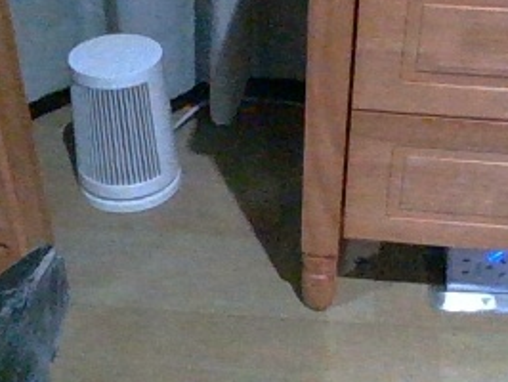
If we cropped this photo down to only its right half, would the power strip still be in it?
yes

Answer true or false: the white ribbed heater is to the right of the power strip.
false

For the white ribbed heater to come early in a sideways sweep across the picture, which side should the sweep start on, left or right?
left

